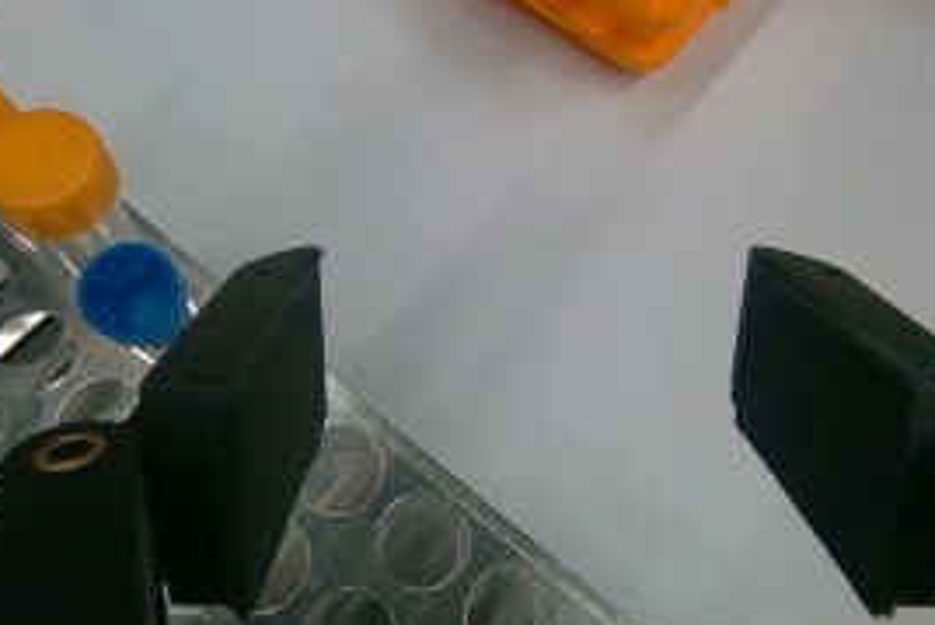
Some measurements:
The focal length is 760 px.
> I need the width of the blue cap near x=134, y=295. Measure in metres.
0.017 m
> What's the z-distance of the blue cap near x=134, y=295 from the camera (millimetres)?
123 mm
